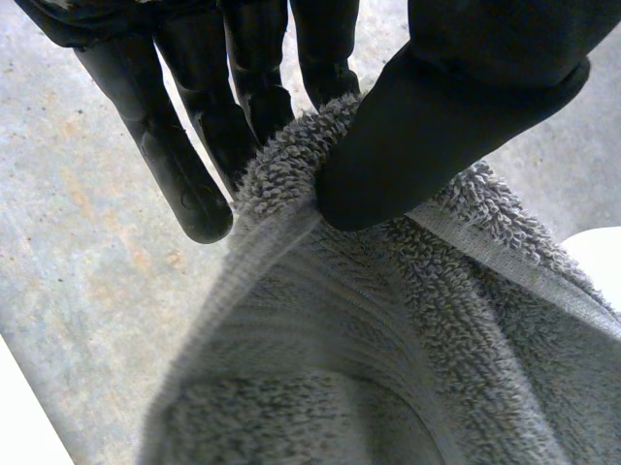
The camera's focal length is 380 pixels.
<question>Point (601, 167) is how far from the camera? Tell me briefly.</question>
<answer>1.003 meters, roughly.</answer>
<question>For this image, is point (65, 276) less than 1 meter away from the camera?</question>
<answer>Yes</answer>
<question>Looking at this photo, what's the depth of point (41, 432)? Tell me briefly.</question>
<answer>Close to 0.665 meters.</answer>
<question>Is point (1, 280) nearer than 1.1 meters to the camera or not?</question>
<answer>Yes</answer>
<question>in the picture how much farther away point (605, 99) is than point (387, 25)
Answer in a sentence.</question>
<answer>It's 0.134 meters farther away.</answer>
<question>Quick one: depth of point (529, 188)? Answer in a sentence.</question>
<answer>It's about 0.947 meters away.</answer>
